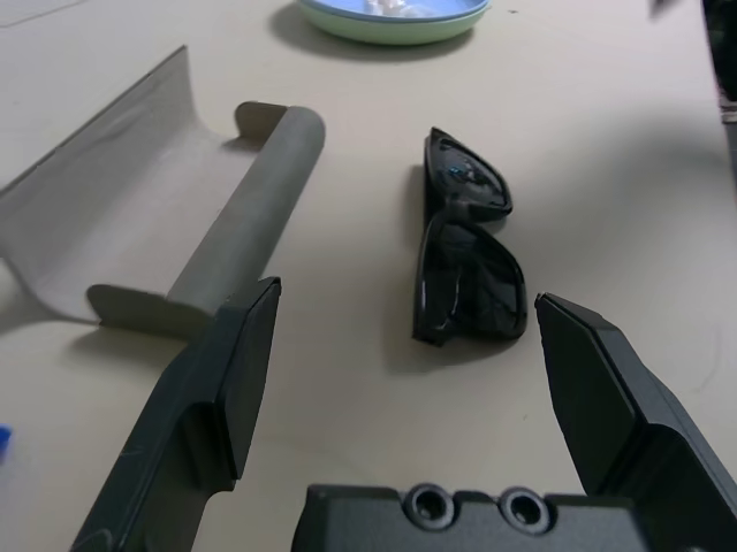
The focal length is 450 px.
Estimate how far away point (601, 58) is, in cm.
40.8
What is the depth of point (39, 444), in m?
0.153
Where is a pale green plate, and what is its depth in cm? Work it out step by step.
Position in the image: (416, 31)
Opposite edges: (310, 21), (470, 28)
Span in pixels = sqrt((470 - 310)**2 + (28 - 21)**2) = 160 px
Real span ~ 14.4 cm
Distance = focal length * real span / span in pixels = 450 * 14.4 / 160 = 40.5 cm
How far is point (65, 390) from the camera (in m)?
0.167
